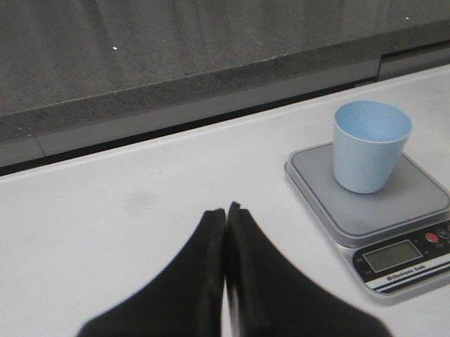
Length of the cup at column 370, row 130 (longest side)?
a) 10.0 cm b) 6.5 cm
a
